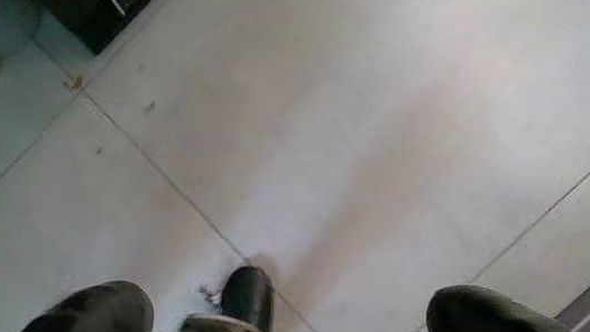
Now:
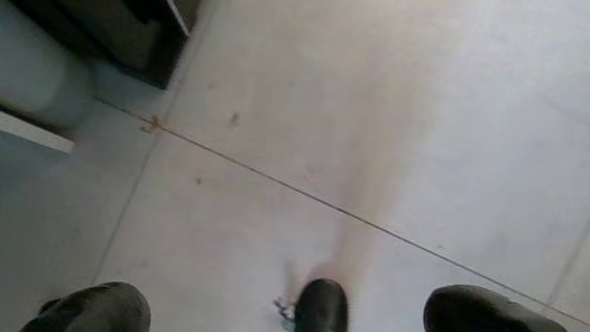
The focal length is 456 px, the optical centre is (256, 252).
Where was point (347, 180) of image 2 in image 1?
[228, 200]
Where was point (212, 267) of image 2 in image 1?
[79, 233]
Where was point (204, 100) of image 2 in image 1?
[129, 79]
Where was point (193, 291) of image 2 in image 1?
[56, 247]
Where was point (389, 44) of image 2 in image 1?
[310, 92]
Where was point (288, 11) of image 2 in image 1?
[231, 27]
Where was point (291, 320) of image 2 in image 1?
hidden
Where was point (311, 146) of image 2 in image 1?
[208, 158]
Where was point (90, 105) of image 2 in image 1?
[27, 44]
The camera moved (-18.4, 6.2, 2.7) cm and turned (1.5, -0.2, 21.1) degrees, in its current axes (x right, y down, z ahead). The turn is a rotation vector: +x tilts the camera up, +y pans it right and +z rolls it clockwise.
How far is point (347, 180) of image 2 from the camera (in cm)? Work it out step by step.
Same point in image 1: (228, 200)
Lens distortion: small
Without the rotation = (228, 200) rotated by (-1.5, 0.2, -21.1) degrees = (215, 225)
Shift in x = 215 - 347 = -132 px
Pixels from centre = 215 - 256 = -41 px
Depth = (focal length * move right - pixels from centre * move ahead) / shift = (456 * (-18.4) - (-41) * 2.7) / (-132) = (-8390.4 - (-110.7)) / (-132) = -8279.7 / (-132) = 62.7 cm
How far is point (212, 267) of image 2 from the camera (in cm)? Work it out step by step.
Same point in image 1: (79, 233)
Lens distortion: small
Without the rotation = (79, 233) rotated by (-1.5, 0.2, -21.1) degrees = (88, 309)
Shift in x = 88 - 212 = -124 px
Pixels from centre = 88 - 256 = -168 px
Depth = (focal length * move right - pixels from centre * move ahead) / shift = (456 * (-18.4) - (-168) * 2.7) / (-124) = (-8390.4 - (-453.6)) / (-124) = -7936.8 / (-124) = 64.0 cm
